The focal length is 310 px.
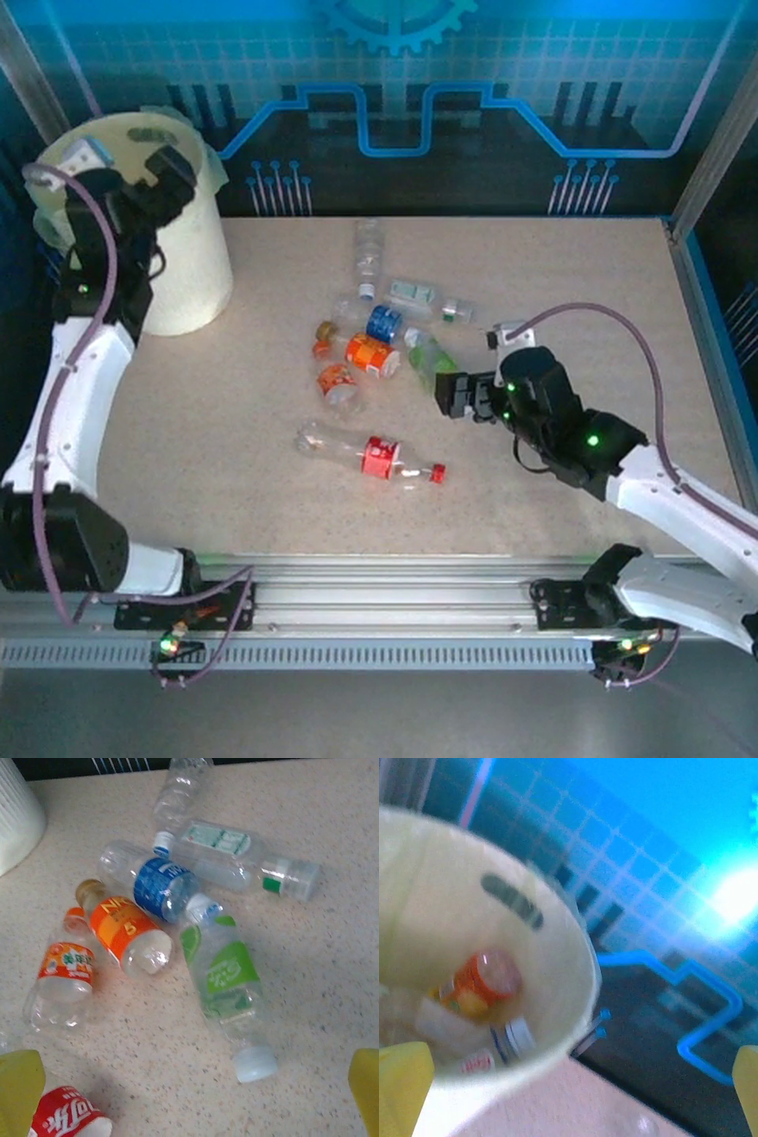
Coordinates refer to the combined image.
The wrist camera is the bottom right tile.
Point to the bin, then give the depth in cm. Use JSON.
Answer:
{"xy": [444, 915], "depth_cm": 36.8}

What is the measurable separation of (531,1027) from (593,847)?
23.1 centimetres

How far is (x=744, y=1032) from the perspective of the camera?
467mm

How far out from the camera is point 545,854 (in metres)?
0.41

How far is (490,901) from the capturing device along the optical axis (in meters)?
0.36

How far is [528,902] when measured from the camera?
34.8cm

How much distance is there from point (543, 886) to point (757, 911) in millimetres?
266

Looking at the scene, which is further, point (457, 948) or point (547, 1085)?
point (547, 1085)

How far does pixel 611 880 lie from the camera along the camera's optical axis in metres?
0.40

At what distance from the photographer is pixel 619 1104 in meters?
0.56

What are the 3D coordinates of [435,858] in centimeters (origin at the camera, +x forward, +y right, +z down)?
(32.2, -13.8, -9.2)

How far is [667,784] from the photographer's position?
0.33 m

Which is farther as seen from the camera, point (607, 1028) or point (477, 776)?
point (607, 1028)

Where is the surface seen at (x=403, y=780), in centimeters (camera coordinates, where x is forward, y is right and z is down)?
(38.1, -20.4, -20.6)

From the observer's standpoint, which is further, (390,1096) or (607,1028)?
(607,1028)

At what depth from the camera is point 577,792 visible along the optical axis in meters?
0.36

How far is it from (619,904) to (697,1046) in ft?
0.92

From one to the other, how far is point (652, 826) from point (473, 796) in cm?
23.0
